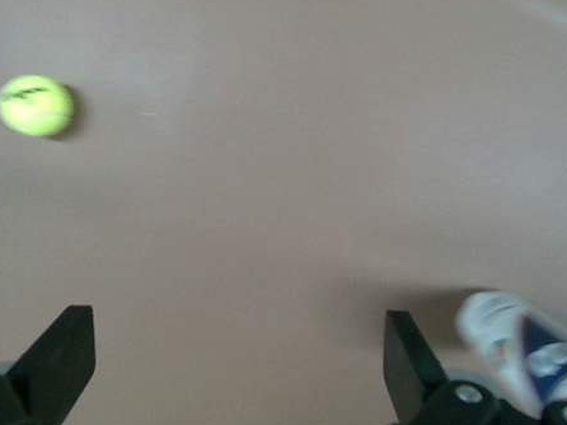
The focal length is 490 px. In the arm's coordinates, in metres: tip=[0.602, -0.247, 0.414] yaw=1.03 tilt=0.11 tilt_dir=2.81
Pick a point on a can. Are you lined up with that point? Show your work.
Can: at (557, 359)
Spot straight below the gripper: (271, 209)
Gap right in the picture ≈ 0.232 m
Gap up in the picture ≈ -0.105 m
Picture right, in the arm's axes = (cos(yaw), sin(yaw)) = (cos(1.03), sin(1.03)) = (0.515, 0.857)
Picture up, in the arm's axes = (-sin(yaw), cos(yaw)) = (-0.857, 0.515)
Move = gap right · picture right + gap up · picture up = 0.232 · (0.515, 0.857) + (-0.105) · (-0.857, 0.515) = (0.209, 0.145) m
Target = tip + move = (0.602, -0.247) + (0.209, 0.145) = (0.811, -0.102) m
Length of the move = √(0.209² + 0.145²) = 0.254 m
Lined up (within 0.02 m)? 0.254 ≥ 0.02, so no
